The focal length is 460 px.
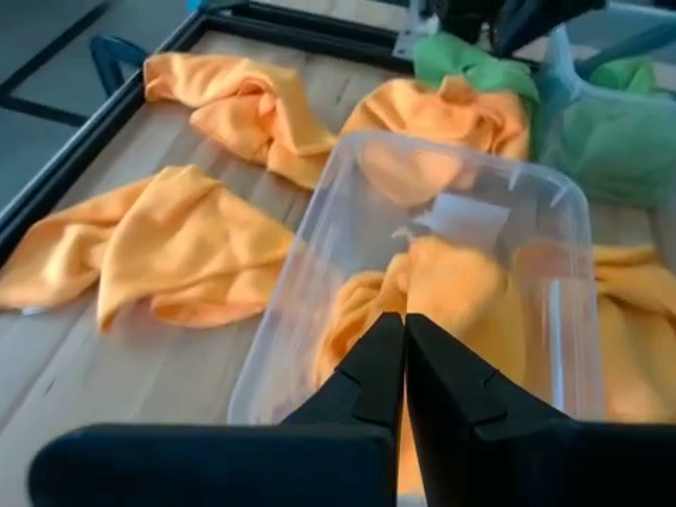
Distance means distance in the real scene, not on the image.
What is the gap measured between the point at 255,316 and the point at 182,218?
0.120 m

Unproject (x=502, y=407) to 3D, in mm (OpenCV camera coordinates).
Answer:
(23, 21, 62)

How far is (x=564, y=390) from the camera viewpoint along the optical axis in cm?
25.5

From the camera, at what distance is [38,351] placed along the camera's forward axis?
0.395m

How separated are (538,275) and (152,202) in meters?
0.351

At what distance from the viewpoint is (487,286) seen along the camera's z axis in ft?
0.832

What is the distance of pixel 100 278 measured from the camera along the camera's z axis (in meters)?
0.434

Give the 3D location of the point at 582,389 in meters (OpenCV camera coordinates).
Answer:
(0.135, 0.075, 0.242)

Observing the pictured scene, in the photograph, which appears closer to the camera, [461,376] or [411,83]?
[461,376]

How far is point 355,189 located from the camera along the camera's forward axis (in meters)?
0.366

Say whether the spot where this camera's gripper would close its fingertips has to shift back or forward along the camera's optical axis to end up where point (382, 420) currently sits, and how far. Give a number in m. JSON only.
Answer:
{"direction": "back", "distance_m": 0.049}

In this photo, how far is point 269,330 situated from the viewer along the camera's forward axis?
0.251 m

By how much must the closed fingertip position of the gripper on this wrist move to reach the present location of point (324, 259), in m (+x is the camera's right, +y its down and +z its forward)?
(-0.025, -0.016, 0.204)

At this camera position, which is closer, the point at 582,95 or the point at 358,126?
the point at 582,95

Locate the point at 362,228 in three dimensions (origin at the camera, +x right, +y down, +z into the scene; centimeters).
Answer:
(2.3, -2.3, 41.7)

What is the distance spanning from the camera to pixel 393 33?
26.51 inches

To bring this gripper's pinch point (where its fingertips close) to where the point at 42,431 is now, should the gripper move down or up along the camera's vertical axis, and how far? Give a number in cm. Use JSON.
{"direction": "down", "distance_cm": 11.6}

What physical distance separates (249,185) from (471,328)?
33.5 cm

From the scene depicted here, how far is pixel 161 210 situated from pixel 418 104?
0.313 m

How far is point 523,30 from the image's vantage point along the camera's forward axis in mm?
326

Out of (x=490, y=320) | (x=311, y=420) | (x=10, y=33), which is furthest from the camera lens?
(x=10, y=33)

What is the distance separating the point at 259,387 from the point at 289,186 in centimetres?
31.4

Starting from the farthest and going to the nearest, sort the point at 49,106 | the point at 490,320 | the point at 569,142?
1. the point at 49,106
2. the point at 569,142
3. the point at 490,320

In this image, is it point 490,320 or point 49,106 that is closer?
point 490,320

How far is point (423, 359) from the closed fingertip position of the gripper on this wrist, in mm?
28

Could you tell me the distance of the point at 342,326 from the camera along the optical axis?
0.326 meters

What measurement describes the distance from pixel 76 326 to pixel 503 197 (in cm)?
37.8
